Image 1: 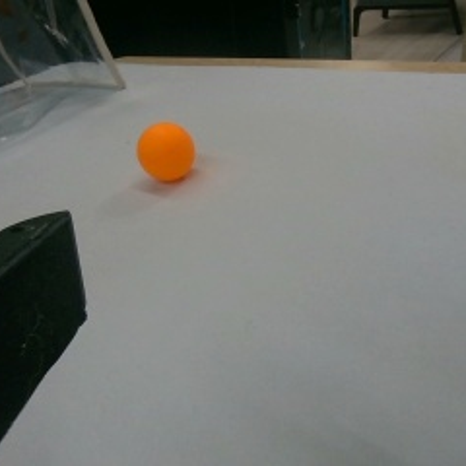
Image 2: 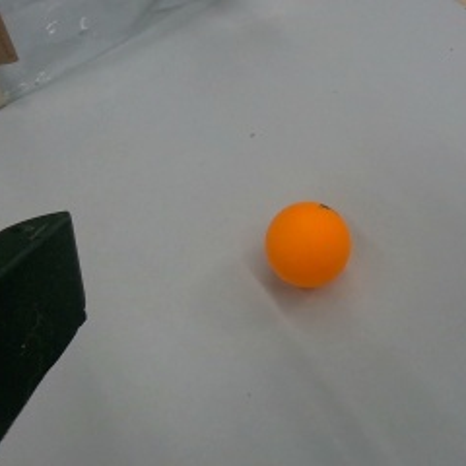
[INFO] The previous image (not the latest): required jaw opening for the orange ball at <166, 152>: 0.039 meters.
